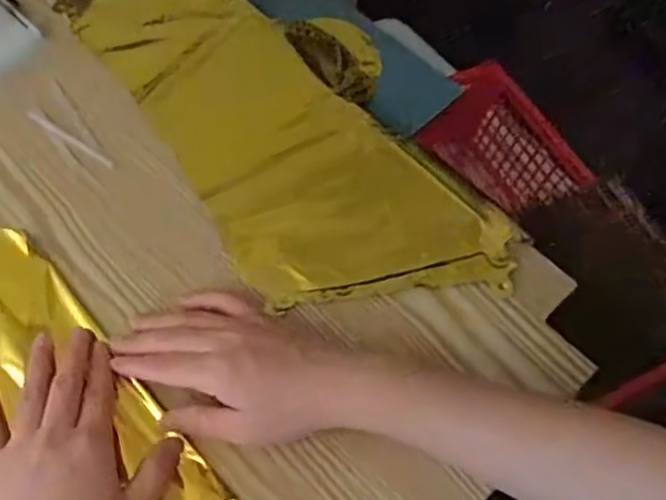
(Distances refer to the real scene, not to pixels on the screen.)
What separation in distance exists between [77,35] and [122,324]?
26.6 cm

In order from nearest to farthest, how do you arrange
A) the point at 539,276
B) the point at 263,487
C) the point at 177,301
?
the point at 263,487, the point at 177,301, the point at 539,276

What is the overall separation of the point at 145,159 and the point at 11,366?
0.18 metres

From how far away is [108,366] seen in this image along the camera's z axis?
0.38 metres

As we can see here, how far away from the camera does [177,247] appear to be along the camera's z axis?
1.454ft

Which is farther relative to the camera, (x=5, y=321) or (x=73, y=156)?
(x=73, y=156)

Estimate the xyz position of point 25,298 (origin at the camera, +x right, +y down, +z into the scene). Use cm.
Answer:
(-20.1, 3.2, 40.2)

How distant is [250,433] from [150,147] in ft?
0.75

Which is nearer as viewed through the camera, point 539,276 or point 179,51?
point 539,276

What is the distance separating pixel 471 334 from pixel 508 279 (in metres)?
0.05

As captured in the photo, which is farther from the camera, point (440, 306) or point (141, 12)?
point (141, 12)

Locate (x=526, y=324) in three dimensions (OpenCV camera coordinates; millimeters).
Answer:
(126, 49, 455)

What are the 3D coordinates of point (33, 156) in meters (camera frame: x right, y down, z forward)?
(-0.224, -0.070, 0.459)

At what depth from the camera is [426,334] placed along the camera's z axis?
441 mm

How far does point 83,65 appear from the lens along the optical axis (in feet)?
1.65

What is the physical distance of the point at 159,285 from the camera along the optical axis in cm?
42.9

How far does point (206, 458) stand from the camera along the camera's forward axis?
38.0 centimetres

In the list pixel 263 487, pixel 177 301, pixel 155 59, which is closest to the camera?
pixel 263 487

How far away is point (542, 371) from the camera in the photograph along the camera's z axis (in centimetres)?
43.8

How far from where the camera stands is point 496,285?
18.32 inches

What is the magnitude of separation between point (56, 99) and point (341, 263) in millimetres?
260

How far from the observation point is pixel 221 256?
0.45m

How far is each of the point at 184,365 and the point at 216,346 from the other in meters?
0.02
